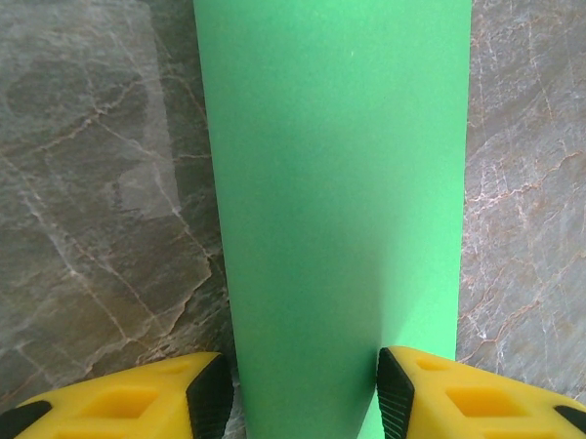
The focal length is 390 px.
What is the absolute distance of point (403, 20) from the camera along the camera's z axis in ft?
0.263

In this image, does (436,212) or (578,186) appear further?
(578,186)

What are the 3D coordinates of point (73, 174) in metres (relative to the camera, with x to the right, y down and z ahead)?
(-0.039, -0.008, 0.068)

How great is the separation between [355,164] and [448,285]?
6.4 cm

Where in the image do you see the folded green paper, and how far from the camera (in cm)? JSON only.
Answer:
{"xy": [338, 201], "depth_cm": 7.8}

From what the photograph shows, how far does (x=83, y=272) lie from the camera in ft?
0.237

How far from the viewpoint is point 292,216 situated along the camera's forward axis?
0.074 m

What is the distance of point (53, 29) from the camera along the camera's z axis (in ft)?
0.205

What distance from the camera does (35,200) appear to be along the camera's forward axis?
66mm

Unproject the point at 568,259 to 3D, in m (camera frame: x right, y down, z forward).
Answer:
(0.124, 0.018, 0.171)

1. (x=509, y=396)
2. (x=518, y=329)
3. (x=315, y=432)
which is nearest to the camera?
(x=509, y=396)

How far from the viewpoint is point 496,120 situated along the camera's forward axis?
4.88 inches

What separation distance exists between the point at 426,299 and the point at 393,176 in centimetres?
4.3

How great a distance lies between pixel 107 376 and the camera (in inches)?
2.93

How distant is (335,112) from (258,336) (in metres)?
0.048

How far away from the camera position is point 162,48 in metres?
0.071

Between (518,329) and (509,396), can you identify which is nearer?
(509,396)
